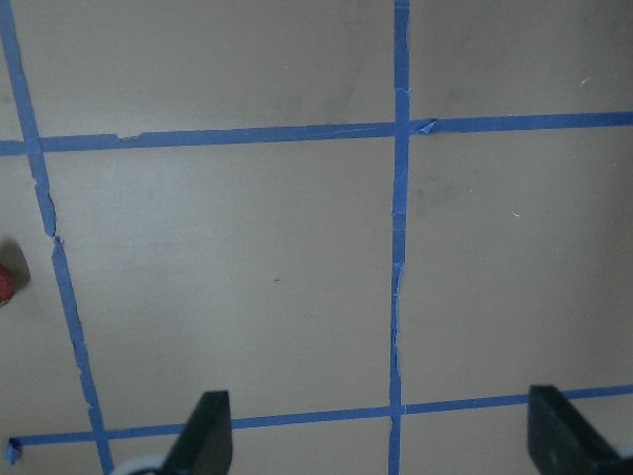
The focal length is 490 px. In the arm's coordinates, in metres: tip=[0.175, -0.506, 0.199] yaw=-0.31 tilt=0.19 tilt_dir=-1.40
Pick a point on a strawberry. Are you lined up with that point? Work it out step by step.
Strawberry: at (5, 274)
Where the gripper would land: (332, 228)
Error right in the picture ≈ -0.222 m
Error up in the picture ≈ -0.018 m
Picture right, in the arm's axes = (cos(yaw), sin(yaw)) = (cos(-0.31), sin(-0.31)) = (0.952, -0.305)
Picture up, in the arm's axes = (-sin(yaw), cos(yaw)) = (0.305, 0.952)
Move = error right × picture right + error up × picture up = -0.222 × (0.952, -0.305) + (-0.018) × (0.305, 0.952) = (-0.217, 0.051) m
New position = tip + move = (0.175, -0.506) + (-0.217, 0.051) = (-0.042, -0.455) m
Length of the move = √((-0.217)² + 0.051²) = 0.223 m
Lined up (within 0.02 m)? 0.223 ≥ 0.02, so no
